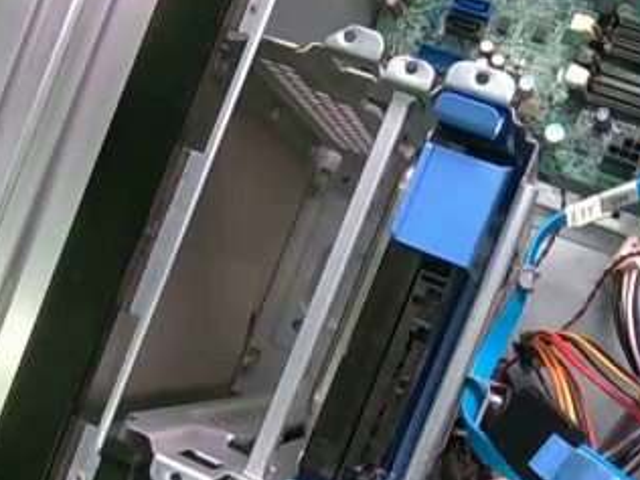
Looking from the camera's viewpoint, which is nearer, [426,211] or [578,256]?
[426,211]

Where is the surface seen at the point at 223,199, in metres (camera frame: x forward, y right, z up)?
(0.282, -0.033, 0.014)

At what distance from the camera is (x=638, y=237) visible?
32.7 centimetres

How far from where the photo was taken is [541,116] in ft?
1.11

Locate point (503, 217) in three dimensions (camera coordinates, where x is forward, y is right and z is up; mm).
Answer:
(205, 47, 6)

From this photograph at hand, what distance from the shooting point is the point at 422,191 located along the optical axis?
0.20m

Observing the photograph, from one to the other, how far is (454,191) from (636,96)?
0.16m

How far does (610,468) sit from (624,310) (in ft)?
0.56

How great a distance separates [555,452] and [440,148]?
89 mm

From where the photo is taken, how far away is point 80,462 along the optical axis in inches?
8.11

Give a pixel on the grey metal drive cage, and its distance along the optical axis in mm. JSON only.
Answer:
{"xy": [199, 422], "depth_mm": 248}

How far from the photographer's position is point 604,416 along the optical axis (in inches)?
12.56

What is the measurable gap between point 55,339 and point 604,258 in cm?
23.1

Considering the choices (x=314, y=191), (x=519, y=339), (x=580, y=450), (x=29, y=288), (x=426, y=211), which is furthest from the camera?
(x=29, y=288)

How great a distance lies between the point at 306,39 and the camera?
12.01 inches

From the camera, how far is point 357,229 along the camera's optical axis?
0.684 ft

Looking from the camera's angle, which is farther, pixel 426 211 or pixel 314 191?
pixel 314 191

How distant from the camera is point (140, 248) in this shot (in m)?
0.20
